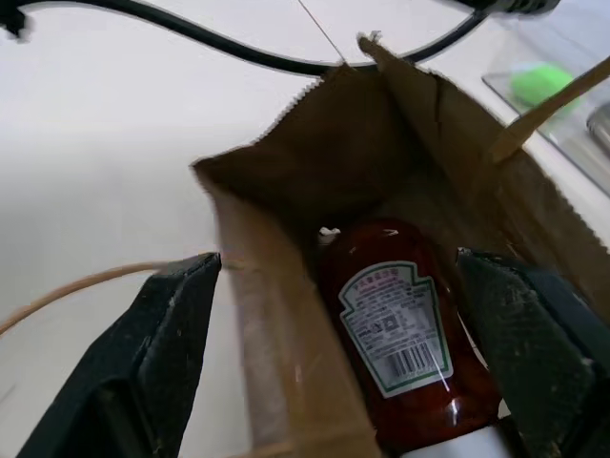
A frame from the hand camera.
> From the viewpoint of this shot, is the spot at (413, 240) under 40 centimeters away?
yes
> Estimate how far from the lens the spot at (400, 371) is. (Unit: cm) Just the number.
16.1
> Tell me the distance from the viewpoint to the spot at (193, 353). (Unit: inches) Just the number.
3.1
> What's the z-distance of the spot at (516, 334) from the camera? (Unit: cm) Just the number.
7.4
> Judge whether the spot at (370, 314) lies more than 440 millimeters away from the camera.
no
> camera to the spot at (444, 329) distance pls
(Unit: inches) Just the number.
6.5
